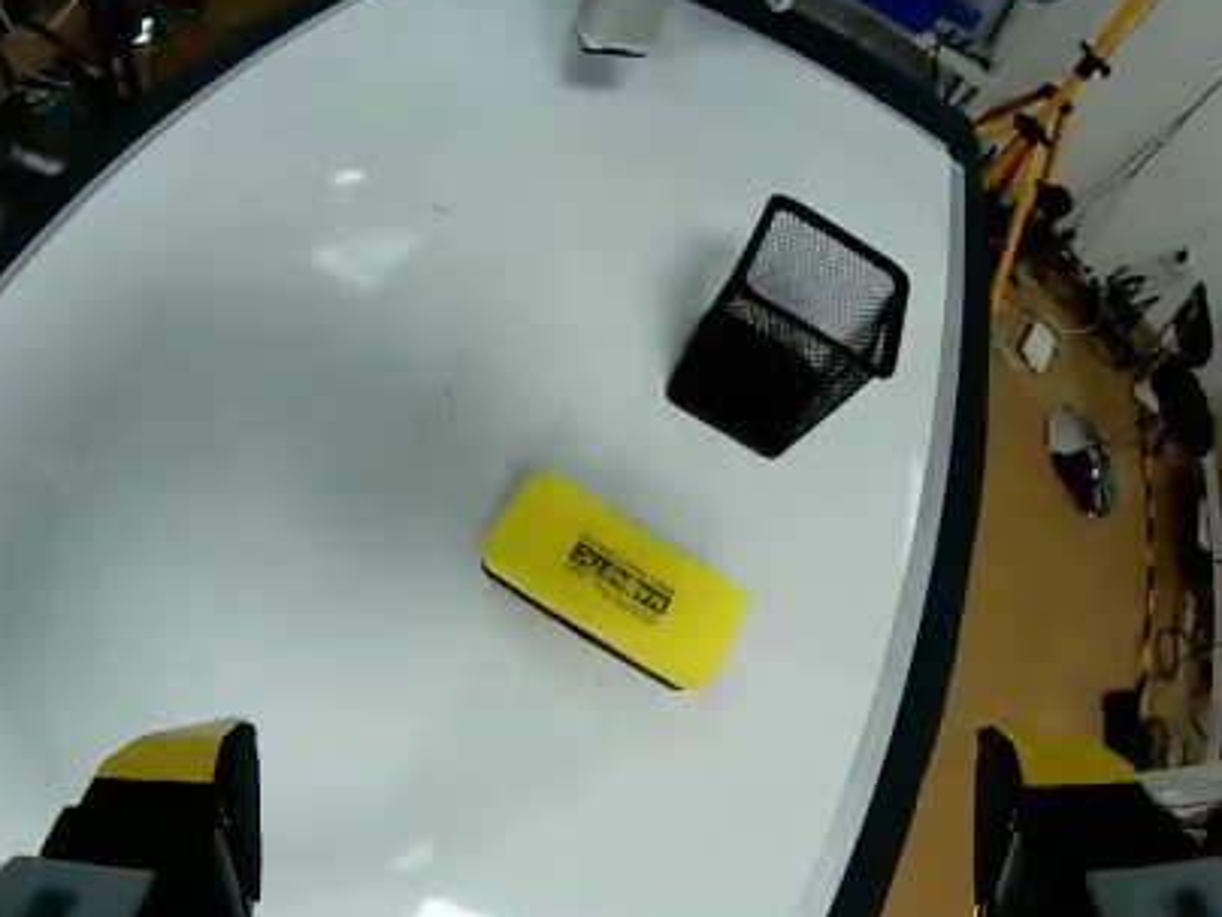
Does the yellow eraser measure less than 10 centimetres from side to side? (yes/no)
Yes
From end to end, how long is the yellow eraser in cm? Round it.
11
